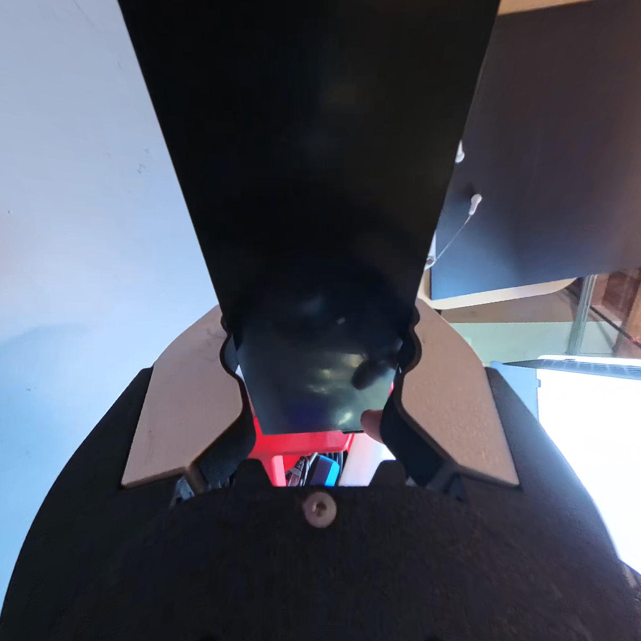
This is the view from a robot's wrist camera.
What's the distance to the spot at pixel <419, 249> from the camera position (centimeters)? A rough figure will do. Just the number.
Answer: 9
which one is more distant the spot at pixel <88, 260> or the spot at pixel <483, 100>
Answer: spot at pixel <483, 100>
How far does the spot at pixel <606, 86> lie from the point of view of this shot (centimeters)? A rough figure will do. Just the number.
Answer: 29
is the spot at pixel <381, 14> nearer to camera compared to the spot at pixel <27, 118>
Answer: Yep.
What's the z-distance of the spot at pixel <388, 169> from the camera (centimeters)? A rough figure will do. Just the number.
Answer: 7
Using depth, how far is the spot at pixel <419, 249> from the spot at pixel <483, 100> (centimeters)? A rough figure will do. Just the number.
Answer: 33
